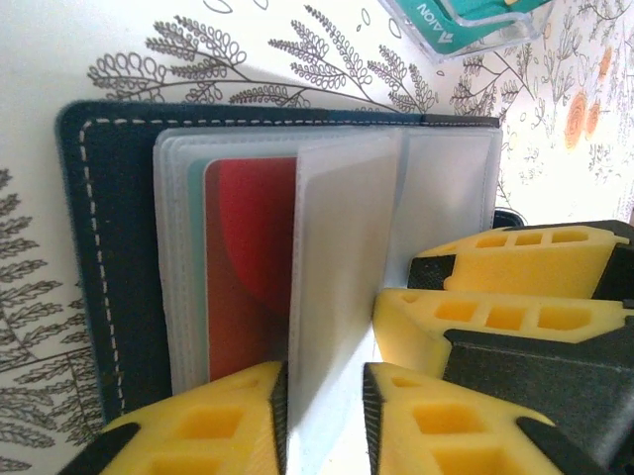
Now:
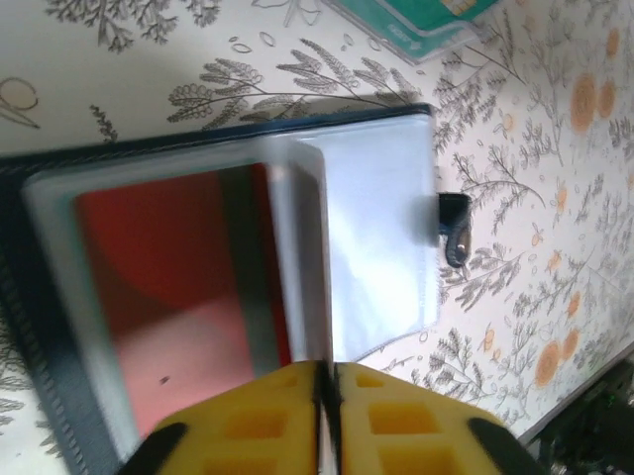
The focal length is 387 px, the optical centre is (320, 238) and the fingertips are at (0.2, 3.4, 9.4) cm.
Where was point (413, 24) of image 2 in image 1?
[452, 7]
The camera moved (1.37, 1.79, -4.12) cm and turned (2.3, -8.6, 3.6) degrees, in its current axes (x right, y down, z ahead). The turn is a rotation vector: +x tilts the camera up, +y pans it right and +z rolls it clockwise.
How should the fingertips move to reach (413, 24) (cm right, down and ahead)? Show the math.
Match in image 1: (452, 7)
Lens distortion: small
Corrected for the turn = (452, 7) rotated by (-2.3, 8.6, -3.6) degrees = (501, 4)
Parallax in x = 501 - 413 = 88 px
Pixels from centre = 501 - 320 = 181 px
Depth = (focal length · move right - pixels from centre · move ahead) / parallax = (387 · 1.37 - 181 · (-4.12)) / 88 = (530.19 - (-745.72)) / 88 = 1275.91 / 88 = 14.5 cm
Right of the camera = (x - centre x) · depth / focal length = (413 - 320) · 14.5 / 387 = 3.5 cm
Down from the camera = (y - centre y) · depth / focal length = (24 - 238) · 14.5 / 387 = -8.0 cm
From the fingertips = (right, down, depth) - fingertips = (3.5, -8.0, 14.5) - (0.2, 3.4, 9.4) = (3.3, -11.4, 5.1) cm
Between the fingers? no
